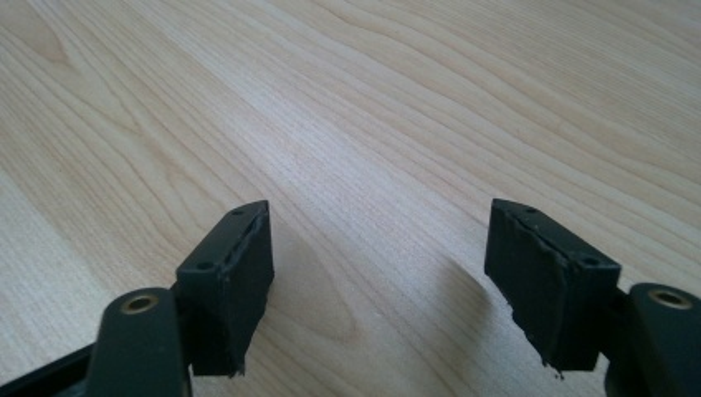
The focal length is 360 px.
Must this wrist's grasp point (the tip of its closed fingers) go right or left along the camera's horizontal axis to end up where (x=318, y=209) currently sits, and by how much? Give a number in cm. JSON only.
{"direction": "left", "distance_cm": 1.9}

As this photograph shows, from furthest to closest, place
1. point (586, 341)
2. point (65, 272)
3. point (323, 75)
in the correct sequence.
point (323, 75)
point (65, 272)
point (586, 341)

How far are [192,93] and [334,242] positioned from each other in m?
0.085

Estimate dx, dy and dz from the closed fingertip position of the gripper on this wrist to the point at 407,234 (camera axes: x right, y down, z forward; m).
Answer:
(0.010, 0.005, 0.006)

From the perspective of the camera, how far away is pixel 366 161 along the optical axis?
0.434 ft

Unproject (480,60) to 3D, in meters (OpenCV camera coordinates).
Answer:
(0.061, -0.065, 0.169)

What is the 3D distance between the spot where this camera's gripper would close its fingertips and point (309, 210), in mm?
23

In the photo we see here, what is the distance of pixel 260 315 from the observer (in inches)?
3.59

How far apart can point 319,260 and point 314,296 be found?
0.011m

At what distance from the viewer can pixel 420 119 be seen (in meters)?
0.146

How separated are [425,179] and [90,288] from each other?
110 millimetres

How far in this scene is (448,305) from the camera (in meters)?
0.107

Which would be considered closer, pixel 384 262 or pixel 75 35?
pixel 384 262

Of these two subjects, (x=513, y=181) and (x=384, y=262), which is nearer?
(x=384, y=262)

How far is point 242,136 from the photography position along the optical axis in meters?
0.134

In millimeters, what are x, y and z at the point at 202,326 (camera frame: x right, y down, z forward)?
(-26, 23, 63)

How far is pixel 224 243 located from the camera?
0.070m

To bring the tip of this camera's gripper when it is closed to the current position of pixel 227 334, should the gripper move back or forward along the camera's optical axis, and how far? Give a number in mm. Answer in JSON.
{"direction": "back", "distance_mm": 49}

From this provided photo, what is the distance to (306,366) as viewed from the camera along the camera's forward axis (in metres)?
0.095

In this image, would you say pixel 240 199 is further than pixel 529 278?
Yes

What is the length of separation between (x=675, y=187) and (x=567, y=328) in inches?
4.55

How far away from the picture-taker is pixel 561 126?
0.150m

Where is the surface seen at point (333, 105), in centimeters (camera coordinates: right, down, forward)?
(-0.7, -3.8, 14.5)

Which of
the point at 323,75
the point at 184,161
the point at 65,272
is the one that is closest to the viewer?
the point at 65,272

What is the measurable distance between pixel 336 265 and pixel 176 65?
0.111 m

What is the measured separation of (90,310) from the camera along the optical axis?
0.320ft

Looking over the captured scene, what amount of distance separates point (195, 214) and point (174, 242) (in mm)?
11
